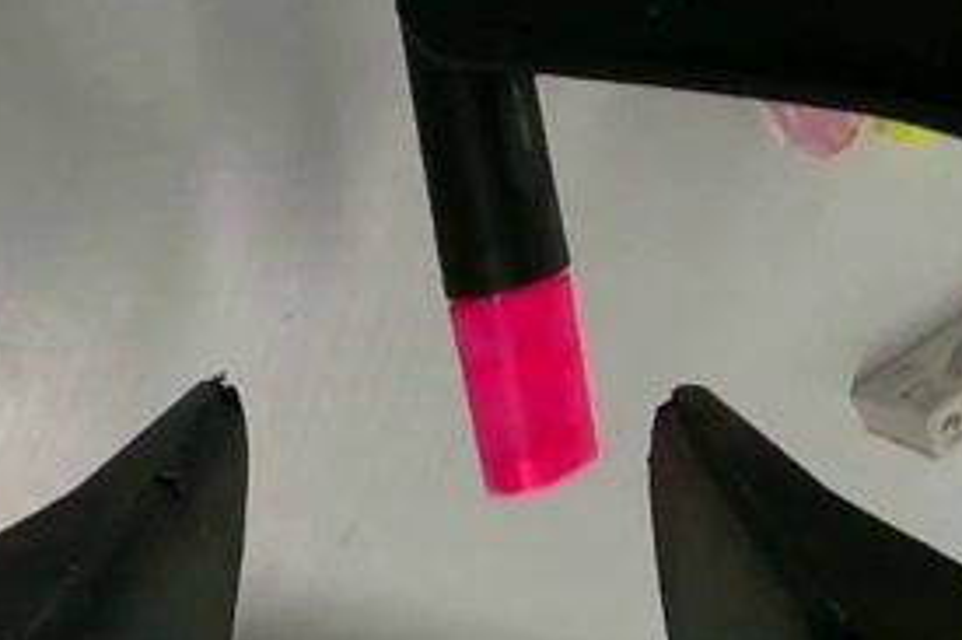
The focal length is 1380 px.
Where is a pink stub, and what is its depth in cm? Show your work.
Location: (522, 347)
Endpoints: (511, 297), (550, 488)
Size in the image = √((550 − 511)² + (488 − 297)²) = 195 px
Physical size ≈ 3.0 cm
Depth = focal length × physical size ÷ size in the image = 1380 × 3.0 ÷ 195 = 21.2 cm
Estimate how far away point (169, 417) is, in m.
0.136
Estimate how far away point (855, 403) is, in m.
0.390
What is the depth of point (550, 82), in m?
0.338
